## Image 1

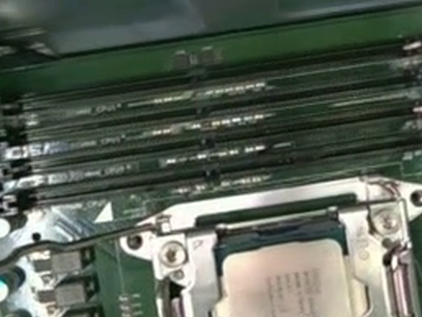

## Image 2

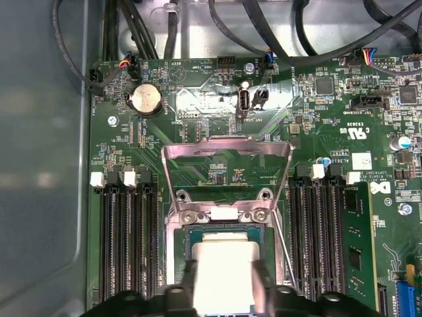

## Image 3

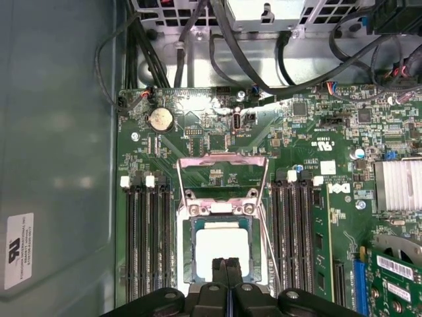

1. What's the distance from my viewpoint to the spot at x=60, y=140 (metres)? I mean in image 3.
Approx. 0.148 meters
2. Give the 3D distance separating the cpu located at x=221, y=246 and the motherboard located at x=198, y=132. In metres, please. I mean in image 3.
Approx. 0.099 meters
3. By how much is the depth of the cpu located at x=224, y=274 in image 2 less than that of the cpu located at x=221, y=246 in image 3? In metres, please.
0.053 meters
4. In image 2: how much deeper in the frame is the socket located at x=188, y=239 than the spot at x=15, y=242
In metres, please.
Approx. 0.055 meters
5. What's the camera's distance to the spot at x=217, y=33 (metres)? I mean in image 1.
Approx. 0.209 meters
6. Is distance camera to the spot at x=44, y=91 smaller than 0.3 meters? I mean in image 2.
Yes
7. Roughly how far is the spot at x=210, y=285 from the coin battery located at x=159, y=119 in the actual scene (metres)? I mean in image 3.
Approx. 0.155 meters
